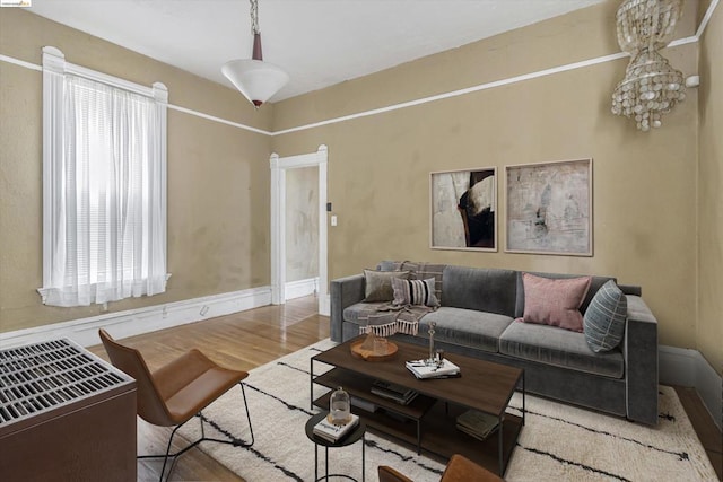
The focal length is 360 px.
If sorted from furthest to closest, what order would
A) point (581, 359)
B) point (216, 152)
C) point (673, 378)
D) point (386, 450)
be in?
point (216, 152), point (673, 378), point (581, 359), point (386, 450)

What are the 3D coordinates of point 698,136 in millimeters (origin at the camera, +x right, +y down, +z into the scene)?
(2642, -823, 2781)

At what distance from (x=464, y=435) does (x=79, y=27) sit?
16.4 ft

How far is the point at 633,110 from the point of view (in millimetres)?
2887

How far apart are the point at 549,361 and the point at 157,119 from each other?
4770 millimetres

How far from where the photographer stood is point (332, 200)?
501 cm

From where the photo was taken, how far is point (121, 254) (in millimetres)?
3951

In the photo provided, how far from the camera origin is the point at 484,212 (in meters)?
3.78

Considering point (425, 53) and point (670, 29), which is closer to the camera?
point (670, 29)

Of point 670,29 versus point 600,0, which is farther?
point 600,0

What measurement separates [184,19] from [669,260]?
4871 millimetres

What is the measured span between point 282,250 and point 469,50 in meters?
3.79

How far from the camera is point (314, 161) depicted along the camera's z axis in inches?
204

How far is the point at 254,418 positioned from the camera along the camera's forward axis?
2.38 metres

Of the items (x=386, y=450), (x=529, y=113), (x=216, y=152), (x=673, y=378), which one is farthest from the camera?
(x=216, y=152)

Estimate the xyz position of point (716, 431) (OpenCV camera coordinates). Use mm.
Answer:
(2169, 1166, 2168)

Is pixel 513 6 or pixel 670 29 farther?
pixel 513 6

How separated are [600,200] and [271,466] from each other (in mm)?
3335

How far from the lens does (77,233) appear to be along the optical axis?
3605mm

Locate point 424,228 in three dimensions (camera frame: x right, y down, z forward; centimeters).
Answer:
(74, -15, 420)

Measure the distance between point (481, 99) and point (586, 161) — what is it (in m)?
1.23

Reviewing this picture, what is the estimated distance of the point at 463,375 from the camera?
212 centimetres

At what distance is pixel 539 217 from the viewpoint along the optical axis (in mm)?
3473
